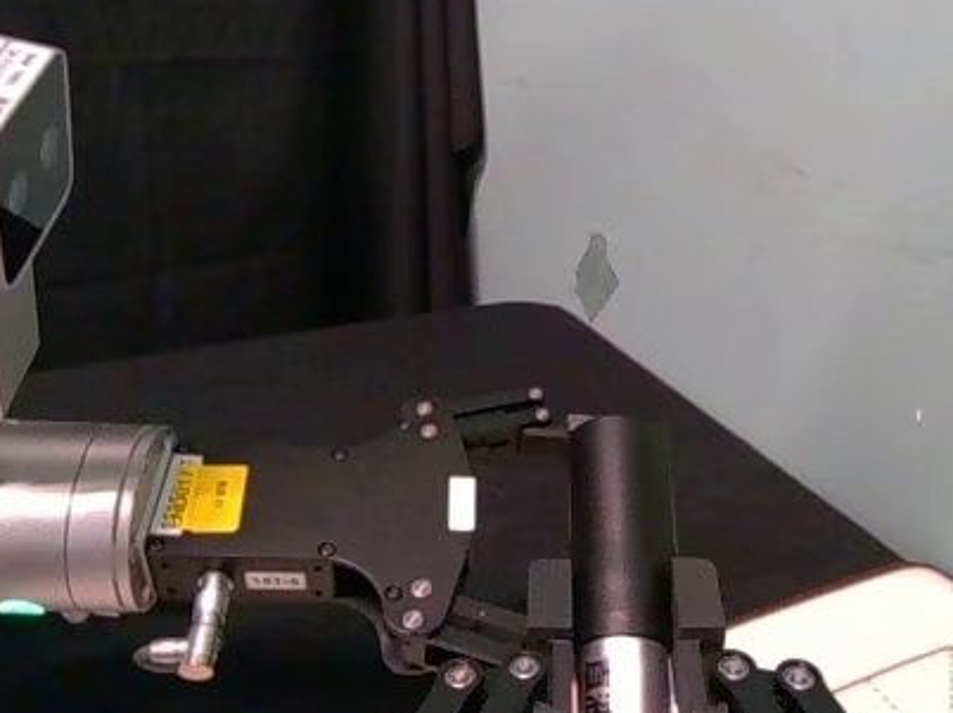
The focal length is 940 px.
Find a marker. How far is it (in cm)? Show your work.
Position in the image: (622, 588)
Endpoints: (574, 596), (672, 596)
Span in pixels = 672 - 574 = 98 px
Physical span ≈ 1.7 cm
Depth = focal length × physical span / span in pixels = 940 × 1.7 / 98 = 16.3 cm
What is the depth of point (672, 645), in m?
0.157
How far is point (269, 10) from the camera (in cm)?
85.4
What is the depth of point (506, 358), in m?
0.719
